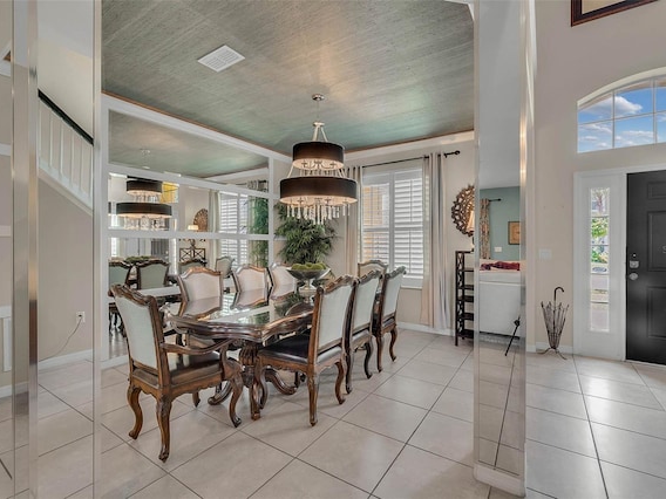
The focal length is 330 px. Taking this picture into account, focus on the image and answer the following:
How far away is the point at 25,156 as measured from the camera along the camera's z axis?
1.16 metres

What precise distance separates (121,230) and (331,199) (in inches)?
91.1

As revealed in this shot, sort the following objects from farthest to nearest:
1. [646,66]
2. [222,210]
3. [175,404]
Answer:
1. [222,210]
2. [646,66]
3. [175,404]

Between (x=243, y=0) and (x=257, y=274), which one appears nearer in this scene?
(x=243, y=0)

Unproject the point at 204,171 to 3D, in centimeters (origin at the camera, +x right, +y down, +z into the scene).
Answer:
(-180, -109, 460)

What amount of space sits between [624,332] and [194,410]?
4.34 meters

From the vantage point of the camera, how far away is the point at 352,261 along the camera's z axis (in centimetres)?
545

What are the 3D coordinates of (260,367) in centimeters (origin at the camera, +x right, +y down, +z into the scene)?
(-56, 90, 253)

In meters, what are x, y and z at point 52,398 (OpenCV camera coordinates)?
(-1.04, 0.55, 1.21)

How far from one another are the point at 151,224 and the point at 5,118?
2.36 m

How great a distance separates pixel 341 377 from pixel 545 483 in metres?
1.39

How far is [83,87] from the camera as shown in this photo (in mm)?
1281

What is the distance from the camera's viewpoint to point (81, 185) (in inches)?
52.0

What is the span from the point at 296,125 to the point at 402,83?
1.61 metres

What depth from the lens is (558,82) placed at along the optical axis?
3846mm

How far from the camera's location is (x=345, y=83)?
319 centimetres

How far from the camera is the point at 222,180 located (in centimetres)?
494

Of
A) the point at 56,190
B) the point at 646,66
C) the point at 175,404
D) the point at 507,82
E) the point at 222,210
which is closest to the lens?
the point at 56,190

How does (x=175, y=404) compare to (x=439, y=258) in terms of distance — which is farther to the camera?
(x=439, y=258)

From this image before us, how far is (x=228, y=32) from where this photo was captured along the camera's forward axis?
242 cm

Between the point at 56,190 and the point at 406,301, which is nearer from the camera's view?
the point at 56,190

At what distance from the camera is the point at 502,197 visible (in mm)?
1734

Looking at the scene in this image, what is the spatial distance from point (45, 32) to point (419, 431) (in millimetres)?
2826
